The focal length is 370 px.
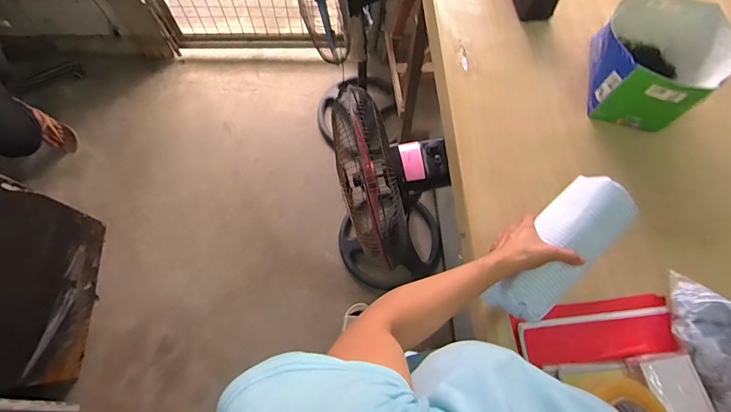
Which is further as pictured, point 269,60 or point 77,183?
point 269,60

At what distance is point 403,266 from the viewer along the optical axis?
1.593m

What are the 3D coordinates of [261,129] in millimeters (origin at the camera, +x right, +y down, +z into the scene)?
(-528, -391, 1888)

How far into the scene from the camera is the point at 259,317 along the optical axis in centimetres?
154.2

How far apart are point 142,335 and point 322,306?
0.722 m

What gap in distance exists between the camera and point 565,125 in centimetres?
82.5

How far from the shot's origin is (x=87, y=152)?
1.753m

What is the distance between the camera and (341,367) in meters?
0.251

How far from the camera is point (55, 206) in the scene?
1347mm

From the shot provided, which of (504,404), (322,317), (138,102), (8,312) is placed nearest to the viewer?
(504,404)

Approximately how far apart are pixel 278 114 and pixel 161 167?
611 mm

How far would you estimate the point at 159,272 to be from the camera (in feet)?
5.102

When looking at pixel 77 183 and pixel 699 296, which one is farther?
pixel 77 183

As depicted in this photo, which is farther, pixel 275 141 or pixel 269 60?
pixel 269 60

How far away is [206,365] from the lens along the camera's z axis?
4.939 feet

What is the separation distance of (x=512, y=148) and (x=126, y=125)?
184.4 cm

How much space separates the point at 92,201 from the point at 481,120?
1740 mm

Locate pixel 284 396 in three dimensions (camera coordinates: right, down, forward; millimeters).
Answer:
(-46, 109, 214)

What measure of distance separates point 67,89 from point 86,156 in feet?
1.586

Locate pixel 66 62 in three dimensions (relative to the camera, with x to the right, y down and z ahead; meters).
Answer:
(-1.603, -0.771, 1.991)

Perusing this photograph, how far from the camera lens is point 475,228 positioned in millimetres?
707

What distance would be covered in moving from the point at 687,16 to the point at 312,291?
141.1 centimetres

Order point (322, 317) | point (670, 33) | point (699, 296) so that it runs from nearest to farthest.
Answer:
point (699, 296), point (670, 33), point (322, 317)
